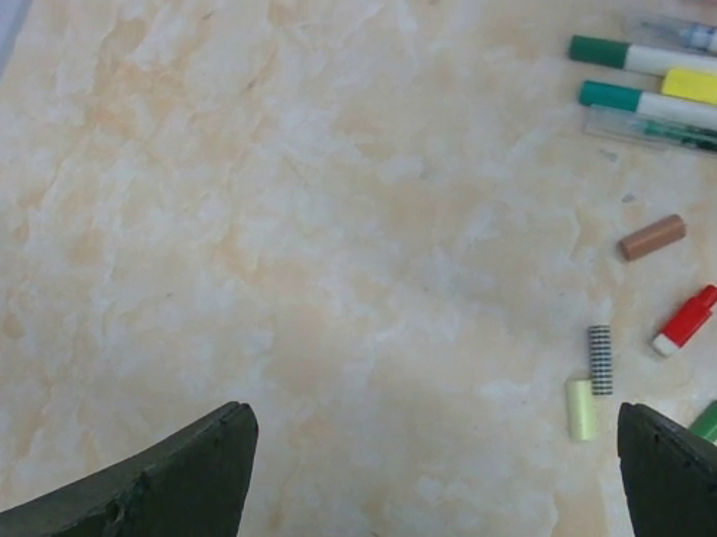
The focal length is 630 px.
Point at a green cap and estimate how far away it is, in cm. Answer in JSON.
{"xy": [593, 50], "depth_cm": 32.7}
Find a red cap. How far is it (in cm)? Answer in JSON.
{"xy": [692, 315], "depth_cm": 30.5}
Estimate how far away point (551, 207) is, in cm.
33.4
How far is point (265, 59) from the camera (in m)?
0.376
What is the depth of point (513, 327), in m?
0.335
